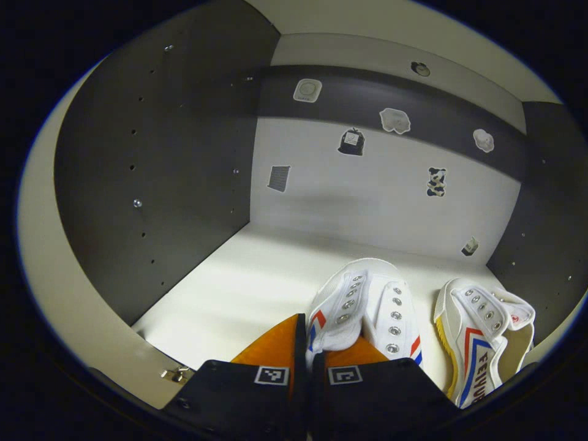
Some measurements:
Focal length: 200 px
### Given the white shelf at pixel [235, 288] and the white shoe at pixel [365, 301], return the one farther from the camera.
A) the white shelf
B) the white shoe
A

### From where this photo was taken, how far away is point [274, 204]?
A) 65.5 cm
B) 32.8 cm
B

### Point [435, 318] is it farther from camera than point [364, 162]?
A) Yes
B) No
B

